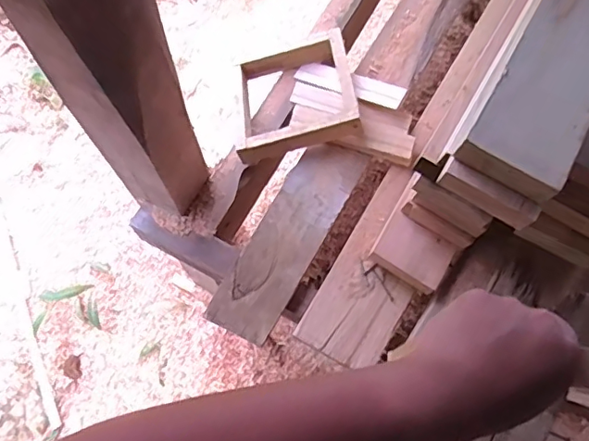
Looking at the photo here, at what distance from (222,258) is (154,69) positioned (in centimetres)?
28.3

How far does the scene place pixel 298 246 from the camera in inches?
24.56

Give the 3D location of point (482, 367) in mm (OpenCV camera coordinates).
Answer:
(124, 97, 358)

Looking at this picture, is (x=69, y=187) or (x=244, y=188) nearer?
(x=244, y=188)

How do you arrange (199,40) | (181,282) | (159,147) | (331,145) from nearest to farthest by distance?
1. (159,147)
2. (331,145)
3. (181,282)
4. (199,40)

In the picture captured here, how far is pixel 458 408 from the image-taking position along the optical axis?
0.34m

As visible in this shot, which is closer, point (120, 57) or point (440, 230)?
point (120, 57)

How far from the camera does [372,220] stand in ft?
2.10

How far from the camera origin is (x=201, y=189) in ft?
2.17

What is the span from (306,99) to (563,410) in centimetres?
94.2

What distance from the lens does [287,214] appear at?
2.082ft

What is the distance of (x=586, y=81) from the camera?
1.397ft

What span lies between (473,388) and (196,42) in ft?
6.38

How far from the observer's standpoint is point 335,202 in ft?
2.09

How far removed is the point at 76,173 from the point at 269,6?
0.88 meters

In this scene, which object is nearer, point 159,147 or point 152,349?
point 159,147

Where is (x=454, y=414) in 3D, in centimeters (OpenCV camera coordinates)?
(9.9, 12.1, 33.9)

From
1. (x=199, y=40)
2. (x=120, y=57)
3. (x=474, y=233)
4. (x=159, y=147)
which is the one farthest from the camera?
(x=199, y=40)

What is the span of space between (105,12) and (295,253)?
35.0 centimetres

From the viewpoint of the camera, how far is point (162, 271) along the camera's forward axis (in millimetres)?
1362

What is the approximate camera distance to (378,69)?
689mm

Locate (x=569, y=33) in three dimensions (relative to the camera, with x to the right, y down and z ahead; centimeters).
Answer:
(22.0, -15.0, 43.6)

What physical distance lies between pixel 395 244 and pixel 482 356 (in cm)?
24.0
